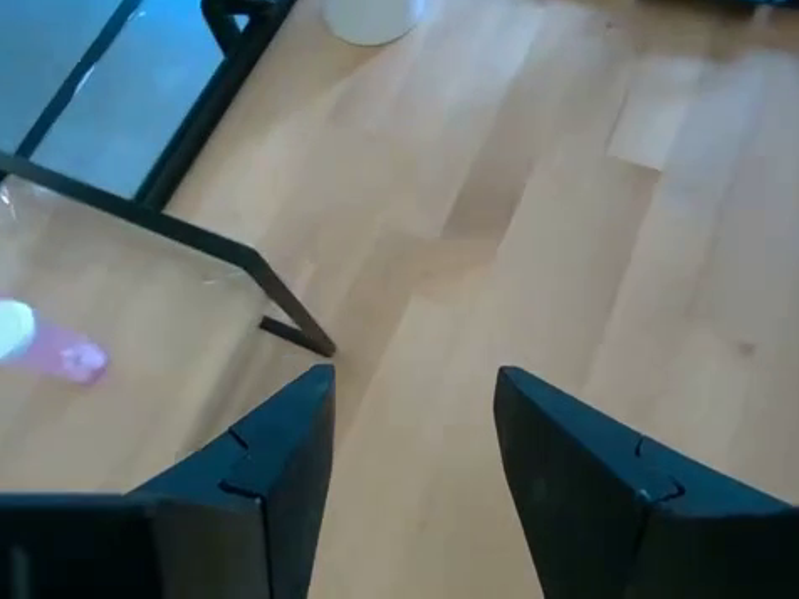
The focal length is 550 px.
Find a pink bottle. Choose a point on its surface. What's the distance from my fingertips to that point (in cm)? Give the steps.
Where the fingertips would meet: at (418, 397), depth: about 11.0 cm
Pink bottle: at (14, 339), depth: about 22.5 cm
Forward = object depth - fingertip depth = 22.5 - 11.0 = 11.5 cm
Right of the fingertips: about -15.8 cm
Down from the fingertips: about -0.3 cm
Distance = sqrt(forward^2 + right^2 + down^2) = sqrt(11.5^2 + (-15.8)^2 + (-0.3)^2) = 19.5 cm
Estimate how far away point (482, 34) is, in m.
0.51
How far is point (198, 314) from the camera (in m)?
0.28
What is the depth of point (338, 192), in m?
0.47
